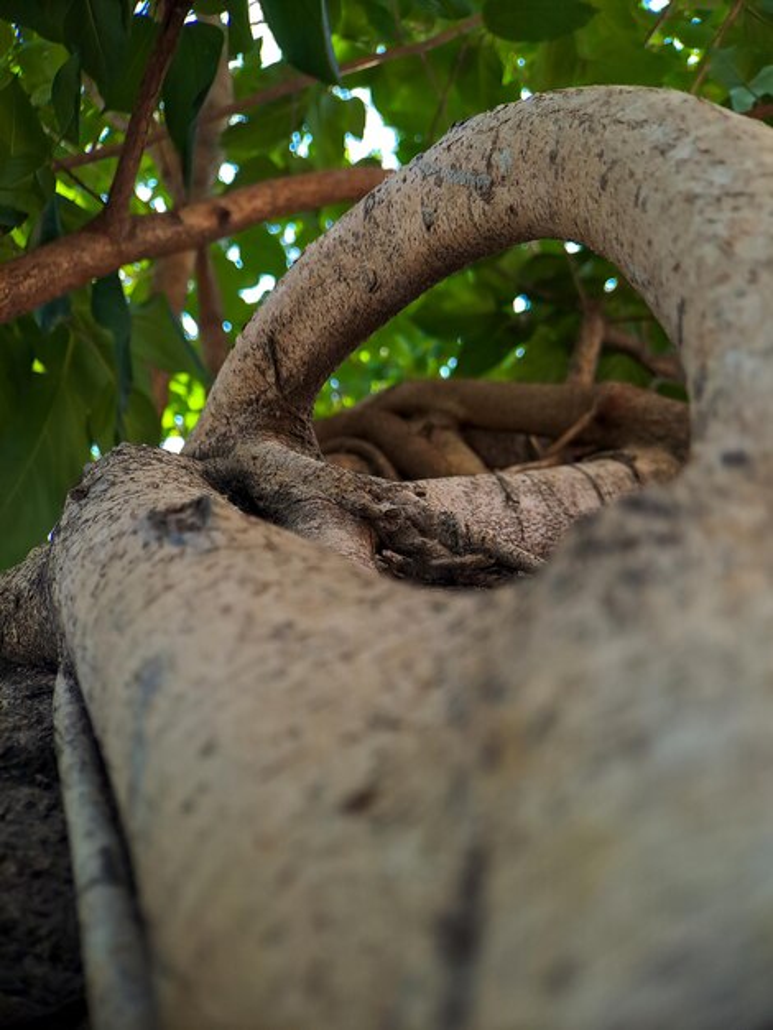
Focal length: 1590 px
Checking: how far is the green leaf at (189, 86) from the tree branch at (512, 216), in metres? about 0.296 metres
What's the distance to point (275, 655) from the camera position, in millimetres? about 562 millimetres
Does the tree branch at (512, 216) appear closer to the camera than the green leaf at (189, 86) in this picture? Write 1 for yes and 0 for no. 1
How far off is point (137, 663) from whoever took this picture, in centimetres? about 58.5 centimetres
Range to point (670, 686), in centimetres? about 49.5 centimetres
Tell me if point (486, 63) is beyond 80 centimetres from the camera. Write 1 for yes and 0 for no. 1
